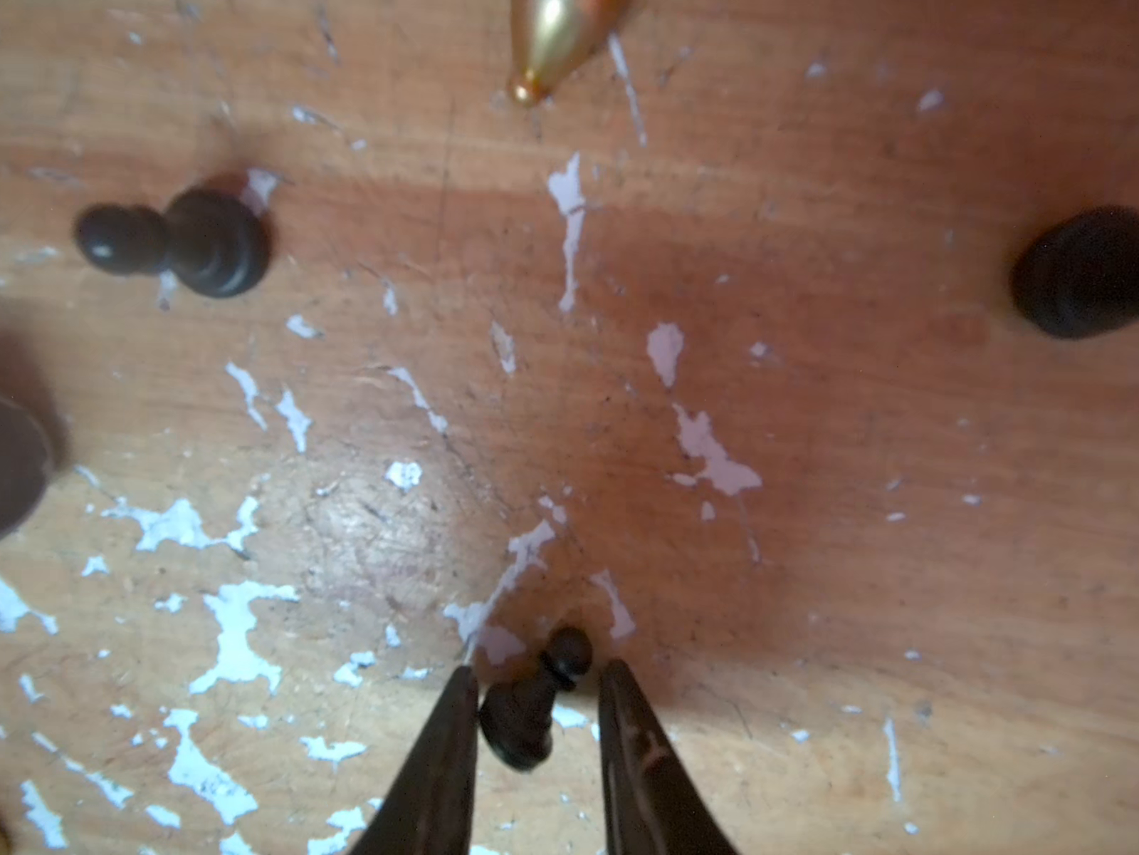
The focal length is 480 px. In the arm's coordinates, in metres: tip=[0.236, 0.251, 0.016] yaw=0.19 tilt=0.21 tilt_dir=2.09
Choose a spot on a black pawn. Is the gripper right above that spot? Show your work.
Black pawn: at (524, 714)
Going straight down, the gripper lands at: (545, 691)
Offset right in the image: about -0.003 m
Offset up in the image: about 0.000 m
Image right, in the arm's axes = (cos(yaw), sin(yaw)) = (cos(0.19), sin(0.19)) = (0.982, 0.189)
Image up, in the arm's axes = (-sin(yaw), cos(yaw)) = (-0.189, 0.982)
Move = offset right * image right + offset up * image up = -0.003 * (0.982, 0.189) + 0.000 * (-0.189, 0.982) = (-0.003, -0.001) m
New position = tip + move = (0.236, 0.251) + (-0.003, -0.001) = (0.233, 0.250) m
Length of the move = sqrt((-0.003)^2 + (-0.001)^2) = 0.003 m
Lined up (within 0.02 m)? 0.003 < 0.02, so yes
